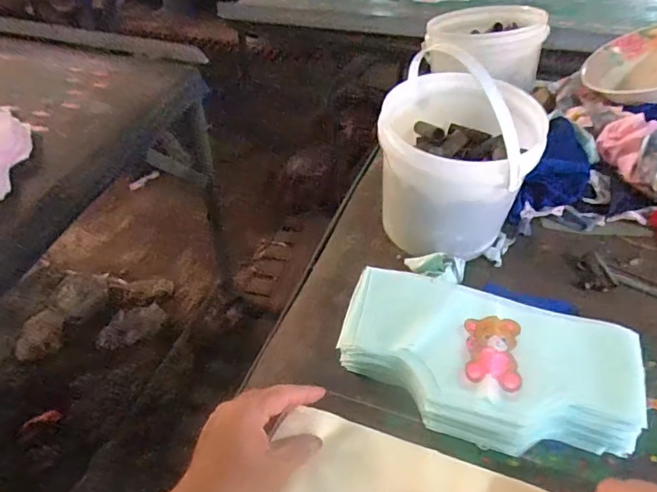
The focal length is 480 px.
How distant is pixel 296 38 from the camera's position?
6.329 ft

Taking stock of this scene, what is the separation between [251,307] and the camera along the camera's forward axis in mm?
2040

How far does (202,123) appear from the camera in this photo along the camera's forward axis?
5.239 ft

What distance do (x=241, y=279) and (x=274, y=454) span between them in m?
1.636

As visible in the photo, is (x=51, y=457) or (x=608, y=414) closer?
(x=608, y=414)

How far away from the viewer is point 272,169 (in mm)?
2145

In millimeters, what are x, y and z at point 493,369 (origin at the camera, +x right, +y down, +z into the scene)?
(162, 121, 476)

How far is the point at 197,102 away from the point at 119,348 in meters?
1.083

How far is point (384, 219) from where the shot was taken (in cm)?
71.8

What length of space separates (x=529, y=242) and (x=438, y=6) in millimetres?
1484

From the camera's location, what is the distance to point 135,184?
2430mm

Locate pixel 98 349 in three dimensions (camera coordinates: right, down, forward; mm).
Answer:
(-958, 435, 2021)

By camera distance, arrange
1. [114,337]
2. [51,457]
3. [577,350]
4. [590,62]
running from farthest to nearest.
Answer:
[114,337] → [51,457] → [590,62] → [577,350]

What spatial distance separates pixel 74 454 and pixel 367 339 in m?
1.518

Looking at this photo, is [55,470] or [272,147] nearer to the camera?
[55,470]

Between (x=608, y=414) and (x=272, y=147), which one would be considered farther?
(x=272, y=147)

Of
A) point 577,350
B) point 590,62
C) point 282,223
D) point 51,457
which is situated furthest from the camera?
point 282,223

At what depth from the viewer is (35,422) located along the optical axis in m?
1.408

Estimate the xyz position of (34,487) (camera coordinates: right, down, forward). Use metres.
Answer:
(-0.889, 0.733, 1.465)

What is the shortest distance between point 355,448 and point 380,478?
35 mm

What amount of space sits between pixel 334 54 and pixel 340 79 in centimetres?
9.9

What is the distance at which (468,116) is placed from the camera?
723mm

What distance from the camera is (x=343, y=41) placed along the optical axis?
1.945 m
